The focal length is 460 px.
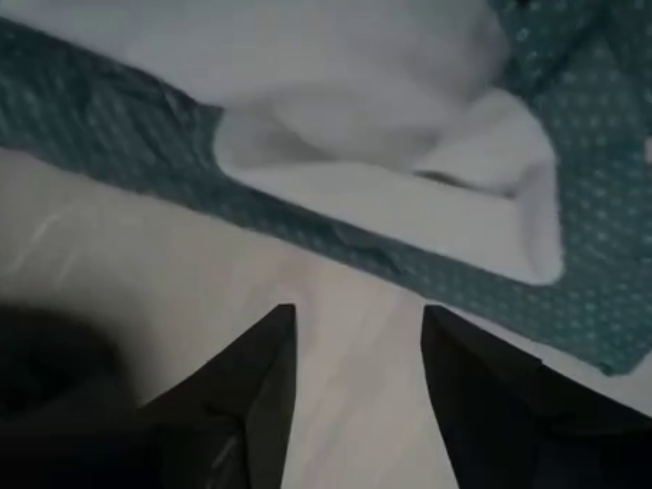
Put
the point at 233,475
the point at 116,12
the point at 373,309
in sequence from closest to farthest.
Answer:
the point at 233,475 → the point at 116,12 → the point at 373,309

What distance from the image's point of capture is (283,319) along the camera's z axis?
0.097m

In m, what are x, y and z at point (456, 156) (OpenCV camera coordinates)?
(0.055, -0.037, 0.194)

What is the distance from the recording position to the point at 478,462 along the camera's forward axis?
0.257 feet

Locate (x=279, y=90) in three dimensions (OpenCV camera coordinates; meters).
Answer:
(-0.019, -0.064, 0.195)

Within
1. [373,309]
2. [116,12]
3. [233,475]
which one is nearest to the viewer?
[233,475]

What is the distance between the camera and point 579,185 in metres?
0.209

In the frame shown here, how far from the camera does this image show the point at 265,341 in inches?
3.34

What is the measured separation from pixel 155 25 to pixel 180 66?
0.018 m

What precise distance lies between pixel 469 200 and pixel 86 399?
20.9 cm

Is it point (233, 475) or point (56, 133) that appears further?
point (56, 133)

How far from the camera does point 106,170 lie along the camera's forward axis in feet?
0.751

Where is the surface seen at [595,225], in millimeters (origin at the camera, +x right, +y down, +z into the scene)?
(127, -9, 216)

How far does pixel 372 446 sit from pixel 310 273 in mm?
119

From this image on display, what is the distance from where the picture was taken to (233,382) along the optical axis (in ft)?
0.225

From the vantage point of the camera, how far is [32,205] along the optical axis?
0.250m

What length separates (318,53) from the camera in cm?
18.4

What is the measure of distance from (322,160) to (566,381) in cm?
15.0

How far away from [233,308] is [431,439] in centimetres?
14.7

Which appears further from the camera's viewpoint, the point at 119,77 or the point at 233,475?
the point at 119,77

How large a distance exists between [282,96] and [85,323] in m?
0.177

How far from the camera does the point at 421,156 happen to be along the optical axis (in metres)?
0.197

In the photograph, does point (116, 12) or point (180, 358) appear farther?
point (180, 358)
